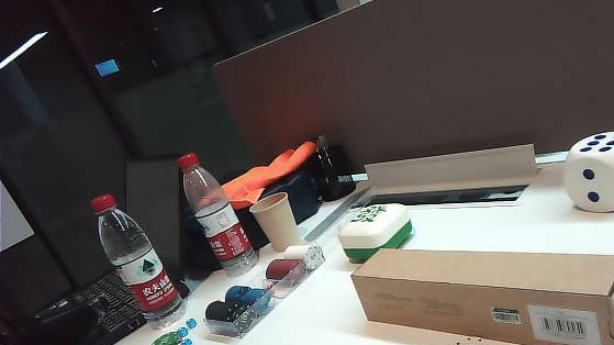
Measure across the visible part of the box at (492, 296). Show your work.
True span ≈ 8.8 cm
Edge pixels: (492, 339), (494, 253)
Apparent span = √((494 − 492)² + (339 − 253)²) = 86 px
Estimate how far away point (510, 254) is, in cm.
51.6
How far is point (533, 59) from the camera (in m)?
0.76
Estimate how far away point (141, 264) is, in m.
0.76
